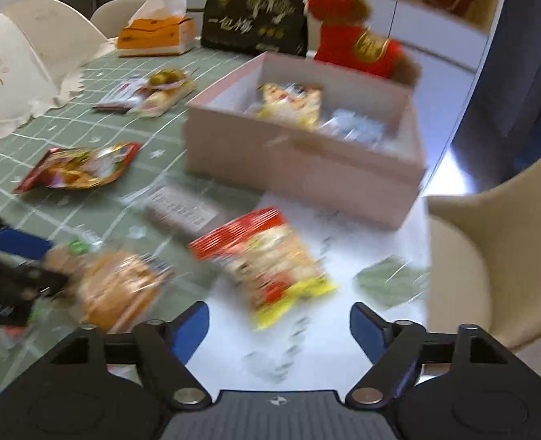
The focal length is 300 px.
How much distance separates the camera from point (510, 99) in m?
2.05

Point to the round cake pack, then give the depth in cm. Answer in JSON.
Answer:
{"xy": [117, 286], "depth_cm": 15.8}

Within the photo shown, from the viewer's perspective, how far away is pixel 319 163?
22.3 cm

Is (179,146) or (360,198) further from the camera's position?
(179,146)

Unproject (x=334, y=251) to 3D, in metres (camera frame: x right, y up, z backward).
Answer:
(0.048, -0.024, -0.222)

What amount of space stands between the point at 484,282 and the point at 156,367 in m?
0.81

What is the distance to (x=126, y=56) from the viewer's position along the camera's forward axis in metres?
0.53

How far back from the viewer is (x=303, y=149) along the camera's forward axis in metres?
0.22

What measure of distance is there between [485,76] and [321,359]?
3.79 meters

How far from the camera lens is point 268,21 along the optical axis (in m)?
0.49

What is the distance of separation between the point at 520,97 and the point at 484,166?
962 mm

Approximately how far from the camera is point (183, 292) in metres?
0.19

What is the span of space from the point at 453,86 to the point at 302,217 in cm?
125.5

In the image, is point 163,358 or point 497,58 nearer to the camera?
point 163,358

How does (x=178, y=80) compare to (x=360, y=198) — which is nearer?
(x=360, y=198)

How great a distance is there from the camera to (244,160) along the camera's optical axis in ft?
0.80

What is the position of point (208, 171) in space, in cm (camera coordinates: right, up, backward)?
(-5.5, 4.4, -26.3)

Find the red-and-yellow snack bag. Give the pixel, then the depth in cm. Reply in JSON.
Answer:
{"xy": [271, 262], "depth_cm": 18.2}

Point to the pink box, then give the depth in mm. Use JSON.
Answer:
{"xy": [303, 168], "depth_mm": 230}

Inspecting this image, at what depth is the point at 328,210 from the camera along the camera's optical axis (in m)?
0.25
